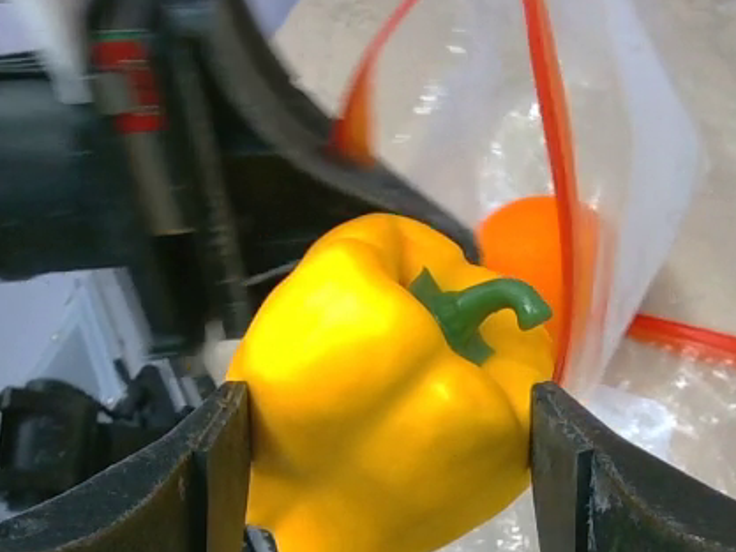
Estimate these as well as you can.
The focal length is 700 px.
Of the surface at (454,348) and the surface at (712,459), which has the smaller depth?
surface at (454,348)
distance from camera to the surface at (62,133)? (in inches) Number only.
6.8
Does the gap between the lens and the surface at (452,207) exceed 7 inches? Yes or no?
yes
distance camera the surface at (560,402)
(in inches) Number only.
4.9
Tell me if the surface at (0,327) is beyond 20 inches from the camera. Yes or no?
yes
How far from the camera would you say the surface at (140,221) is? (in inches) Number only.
6.8
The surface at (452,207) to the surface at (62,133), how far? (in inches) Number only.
12.0
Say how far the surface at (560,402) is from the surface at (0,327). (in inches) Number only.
29.8
